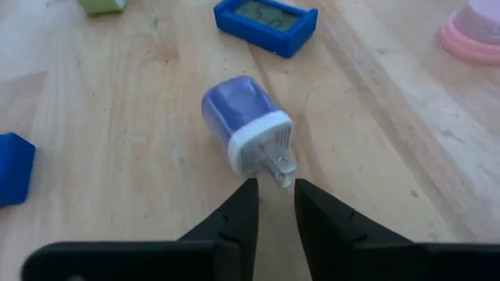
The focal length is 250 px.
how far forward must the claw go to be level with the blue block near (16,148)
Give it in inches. around 0.8 inches
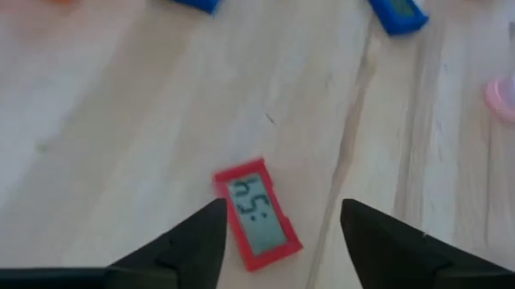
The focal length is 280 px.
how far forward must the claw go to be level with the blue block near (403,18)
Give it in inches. around 7.1 inches
